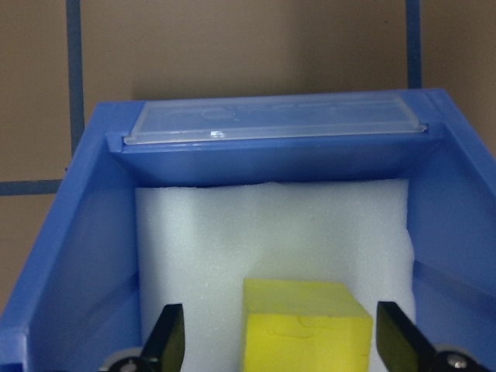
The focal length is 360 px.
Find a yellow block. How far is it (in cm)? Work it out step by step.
Pixel: (305, 325)
Endpoints: (244, 325), (371, 330)
Span in the image = sqrt((371 - 244)^2 + (330 - 325)^2) = 127 px
Real span: about 5.8 cm
Depth = focal length * real span / span in the image = 360 * 5.8 / 127 = 16.4 cm
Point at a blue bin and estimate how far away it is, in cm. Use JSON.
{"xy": [71, 313], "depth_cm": 14.7}
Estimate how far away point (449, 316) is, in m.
0.190
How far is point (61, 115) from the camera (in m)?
0.255
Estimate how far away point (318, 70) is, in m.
0.255
